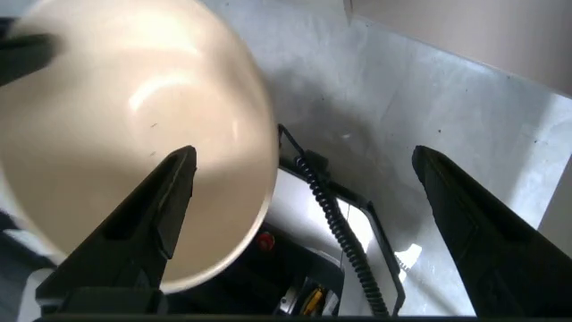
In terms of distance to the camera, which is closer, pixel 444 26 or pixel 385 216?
pixel 444 26

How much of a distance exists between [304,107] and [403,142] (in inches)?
8.98

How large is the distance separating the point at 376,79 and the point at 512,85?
24.8 centimetres

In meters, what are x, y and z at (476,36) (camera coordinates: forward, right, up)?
(0.444, 0.298, 0.194)

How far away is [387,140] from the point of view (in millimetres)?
625

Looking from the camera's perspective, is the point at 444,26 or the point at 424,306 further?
the point at 424,306

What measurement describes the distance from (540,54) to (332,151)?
0.384 m

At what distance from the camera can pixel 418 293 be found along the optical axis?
2.156ft

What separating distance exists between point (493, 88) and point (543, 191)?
22.4cm

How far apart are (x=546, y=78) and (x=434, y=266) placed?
417 mm

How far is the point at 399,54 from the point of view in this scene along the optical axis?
0.588 meters

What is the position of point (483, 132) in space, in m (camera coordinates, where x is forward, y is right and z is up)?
(0.570, 0.396, 0.057)

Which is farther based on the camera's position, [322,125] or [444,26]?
[322,125]

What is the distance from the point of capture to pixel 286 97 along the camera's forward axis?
670 mm

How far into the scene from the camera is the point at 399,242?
651 millimetres

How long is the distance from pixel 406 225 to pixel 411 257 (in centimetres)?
7.4

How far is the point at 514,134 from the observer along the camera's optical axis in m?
0.556

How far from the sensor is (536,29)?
421mm

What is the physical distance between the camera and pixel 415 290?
2.158 ft

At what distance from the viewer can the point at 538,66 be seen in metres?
0.427

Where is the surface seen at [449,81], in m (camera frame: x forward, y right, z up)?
(0.573, 0.328, 0.158)
